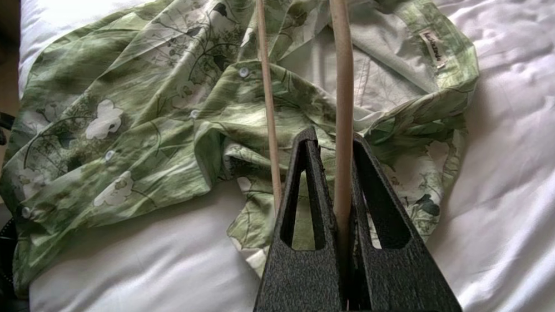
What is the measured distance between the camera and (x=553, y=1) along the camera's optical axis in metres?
0.451

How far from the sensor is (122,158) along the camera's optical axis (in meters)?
0.392

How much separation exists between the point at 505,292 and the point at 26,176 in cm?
50.2

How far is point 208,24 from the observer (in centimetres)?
44.5

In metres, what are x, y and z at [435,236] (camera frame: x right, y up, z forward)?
(0.151, -0.077, 0.331)

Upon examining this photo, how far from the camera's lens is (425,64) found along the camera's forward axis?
430 millimetres

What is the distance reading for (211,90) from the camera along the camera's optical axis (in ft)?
1.457

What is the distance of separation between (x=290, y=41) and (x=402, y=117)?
17.8 centimetres

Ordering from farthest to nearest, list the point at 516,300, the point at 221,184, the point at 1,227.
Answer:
the point at 1,227 → the point at 221,184 → the point at 516,300

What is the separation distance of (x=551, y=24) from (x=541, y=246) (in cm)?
30.3

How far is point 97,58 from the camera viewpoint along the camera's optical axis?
0.452m

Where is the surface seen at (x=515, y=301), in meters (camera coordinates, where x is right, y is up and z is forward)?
(0.208, -0.128, 0.296)

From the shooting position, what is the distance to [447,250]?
0.324 metres

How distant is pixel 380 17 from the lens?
46.1 centimetres

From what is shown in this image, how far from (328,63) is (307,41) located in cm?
4.0

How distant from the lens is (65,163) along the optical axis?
1.336 feet

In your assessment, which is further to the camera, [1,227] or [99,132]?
[1,227]

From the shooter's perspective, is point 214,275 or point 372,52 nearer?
point 214,275

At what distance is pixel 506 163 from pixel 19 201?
1.736ft

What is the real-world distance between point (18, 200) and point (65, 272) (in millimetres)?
108

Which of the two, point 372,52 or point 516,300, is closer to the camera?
point 516,300

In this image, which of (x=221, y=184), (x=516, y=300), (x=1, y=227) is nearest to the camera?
(x=516, y=300)

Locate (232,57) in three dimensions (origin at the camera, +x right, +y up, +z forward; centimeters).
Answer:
(-5.8, 12.9, 46.7)
